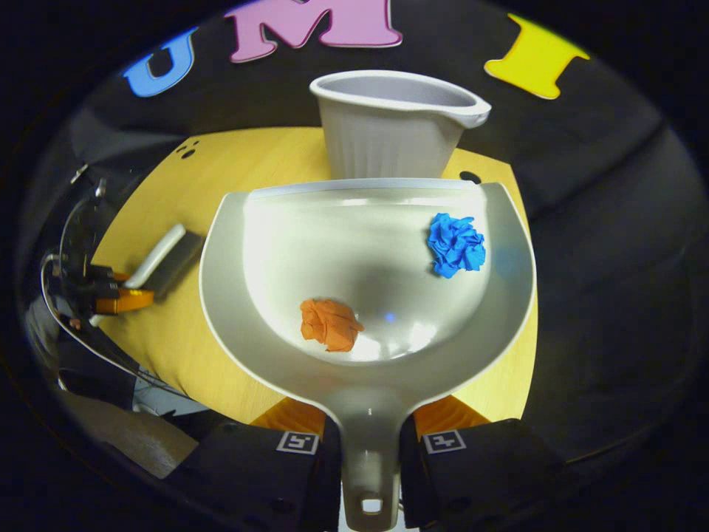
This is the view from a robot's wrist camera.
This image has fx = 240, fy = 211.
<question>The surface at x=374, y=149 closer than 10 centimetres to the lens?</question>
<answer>No.</answer>
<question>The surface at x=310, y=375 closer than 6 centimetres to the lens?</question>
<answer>No.</answer>
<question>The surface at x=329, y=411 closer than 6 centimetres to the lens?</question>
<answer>No.</answer>
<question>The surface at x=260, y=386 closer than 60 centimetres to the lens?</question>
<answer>Yes.</answer>
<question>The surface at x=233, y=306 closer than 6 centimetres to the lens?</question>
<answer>No.</answer>
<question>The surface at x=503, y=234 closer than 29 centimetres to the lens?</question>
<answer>Yes.</answer>
